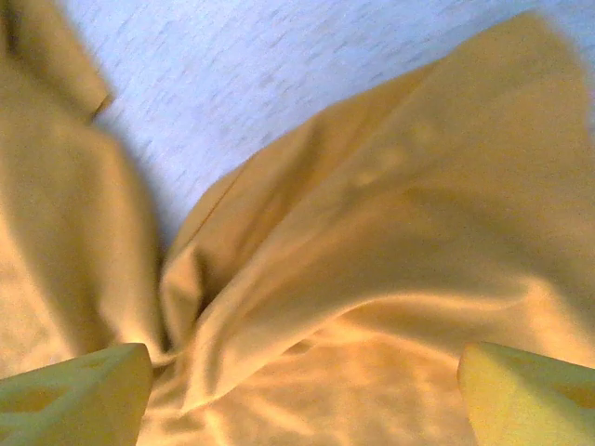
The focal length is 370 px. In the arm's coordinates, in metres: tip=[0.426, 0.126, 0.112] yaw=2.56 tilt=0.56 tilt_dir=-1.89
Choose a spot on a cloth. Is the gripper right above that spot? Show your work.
Cloth: pixel (416, 225)
Going straight down, the gripper lands at: (331, 312)
Gap right in the image ≈ 0.042 m
Gap up in the image ≈ 0.042 m
Image right, in the arm's axes = (cos(yaw), sin(yaw)) = (cos(2.56), sin(2.56)) = (-0.836, 0.549)
Image up, in the arm's axes = (-sin(yaw), cos(yaw)) = (-0.549, -0.836)
Move = gap right * image right + gap up * image up = 0.042 * (-0.836, 0.549) + 0.042 * (-0.549, -0.836) = (-0.058, -0.012) m
Target = tip + move = (0.426, 0.126) + (-0.058, -0.012) = (0.368, 0.114) m
Length of the move = sqrt((-0.058)^2 + (-0.012)^2) = 0.059 m
Lined up (within 0.02 m)? 0.059 >= 0.02, so no
